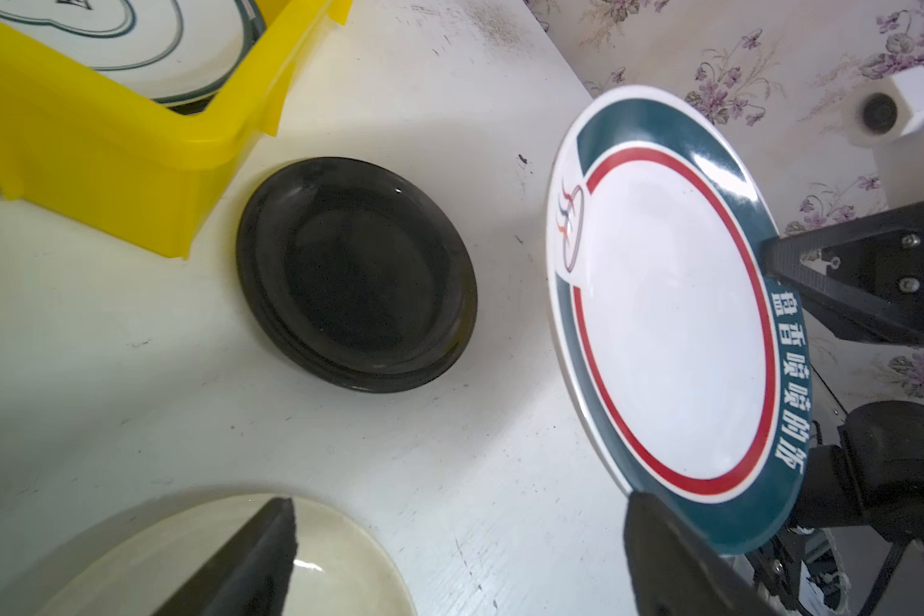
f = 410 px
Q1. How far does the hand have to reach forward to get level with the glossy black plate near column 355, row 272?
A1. 17.3 cm

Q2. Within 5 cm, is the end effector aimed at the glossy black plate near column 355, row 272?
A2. No

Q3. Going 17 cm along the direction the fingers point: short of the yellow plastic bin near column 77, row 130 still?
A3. No

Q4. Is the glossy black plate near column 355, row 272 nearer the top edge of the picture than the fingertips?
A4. Yes

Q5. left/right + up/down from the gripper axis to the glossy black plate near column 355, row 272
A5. Left: 6.5 cm / down: 2.3 cm

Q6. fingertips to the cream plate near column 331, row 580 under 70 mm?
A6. No

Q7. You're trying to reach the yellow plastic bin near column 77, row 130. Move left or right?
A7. Left

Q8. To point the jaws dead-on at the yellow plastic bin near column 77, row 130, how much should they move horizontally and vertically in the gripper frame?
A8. Left: 12.9 cm / up: 6.8 cm

